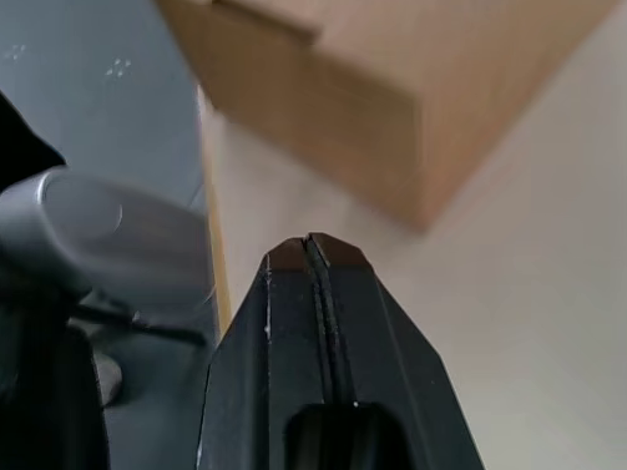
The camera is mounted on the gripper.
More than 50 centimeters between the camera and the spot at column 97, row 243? Nope.
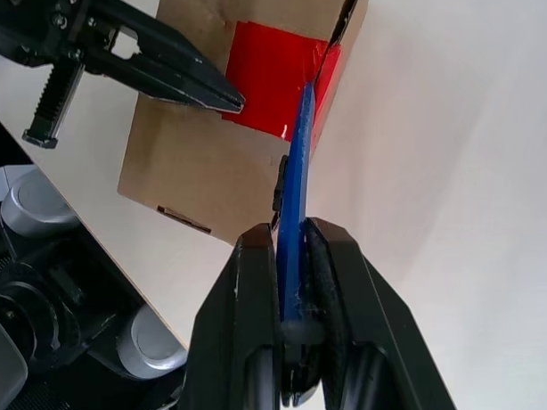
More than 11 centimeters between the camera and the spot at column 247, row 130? Yep.
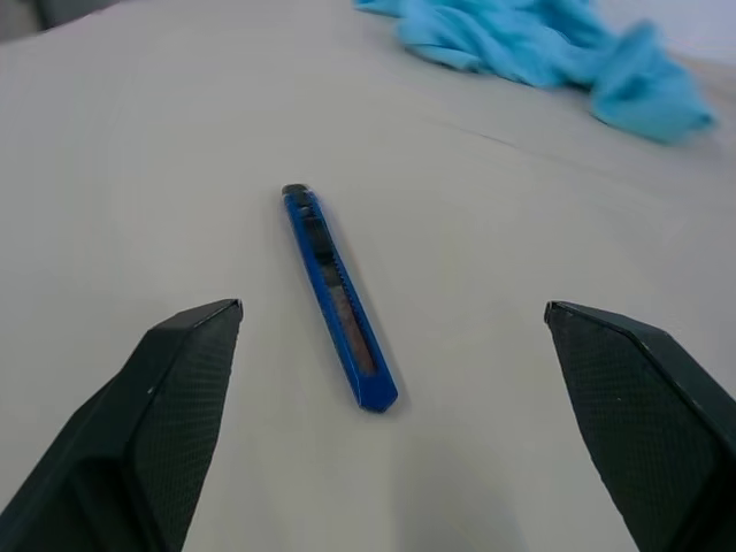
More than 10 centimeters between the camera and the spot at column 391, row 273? Yep.
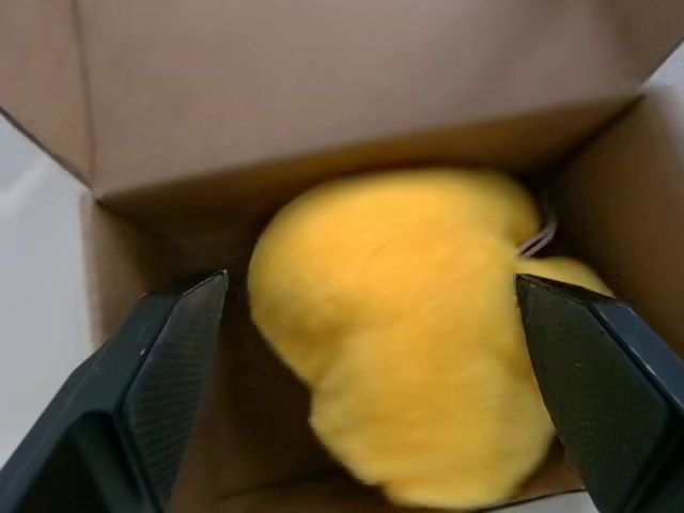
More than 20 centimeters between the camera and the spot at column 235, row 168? Nope.
